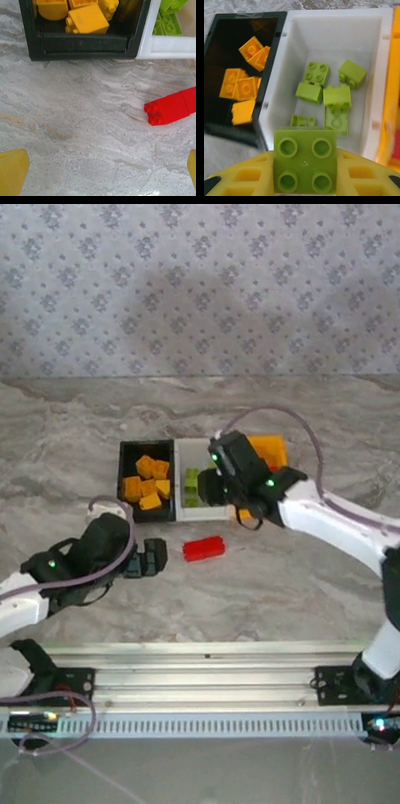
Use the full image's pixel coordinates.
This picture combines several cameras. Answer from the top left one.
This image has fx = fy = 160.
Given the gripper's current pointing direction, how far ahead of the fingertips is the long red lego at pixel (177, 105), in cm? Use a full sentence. Looking down the gripper's axis, the fingertips are behind the long red lego at pixel (177, 105) by 10.5 cm.
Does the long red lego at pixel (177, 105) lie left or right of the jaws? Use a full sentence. For alignment with the long red lego at pixel (177, 105), the direction of travel is right.
